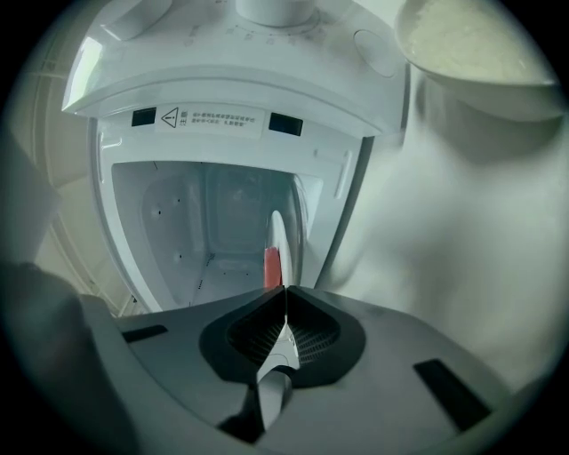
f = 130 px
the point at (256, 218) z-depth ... 37.0 cm
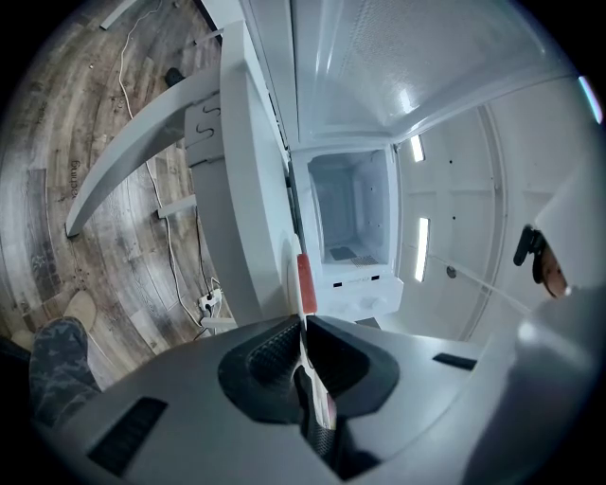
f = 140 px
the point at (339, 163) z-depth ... 43.8 cm
